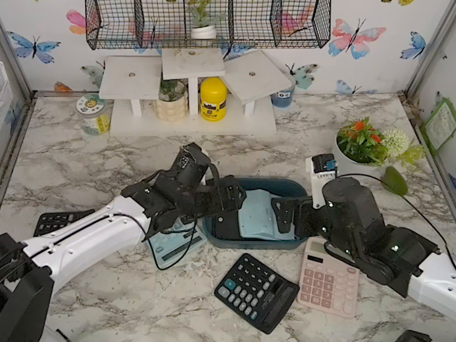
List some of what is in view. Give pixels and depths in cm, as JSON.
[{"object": "sunflower seed can", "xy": [94, 112], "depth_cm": 107.7}, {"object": "cream bumpy plant pot", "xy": [173, 100], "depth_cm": 112.4}, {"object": "white wooden riser shelf", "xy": [138, 116], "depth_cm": 115.4}, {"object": "black calculator front", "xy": [258, 293], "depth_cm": 83.4}, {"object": "potted orange flower plant", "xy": [389, 147], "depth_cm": 91.9}, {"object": "yellow plastic jar", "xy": [213, 89], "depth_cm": 107.7}]
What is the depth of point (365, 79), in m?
1.22
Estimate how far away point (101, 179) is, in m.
1.04
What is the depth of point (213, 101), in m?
1.09
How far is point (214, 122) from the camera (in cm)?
114.0
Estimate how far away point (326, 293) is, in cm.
84.4
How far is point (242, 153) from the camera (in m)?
1.10
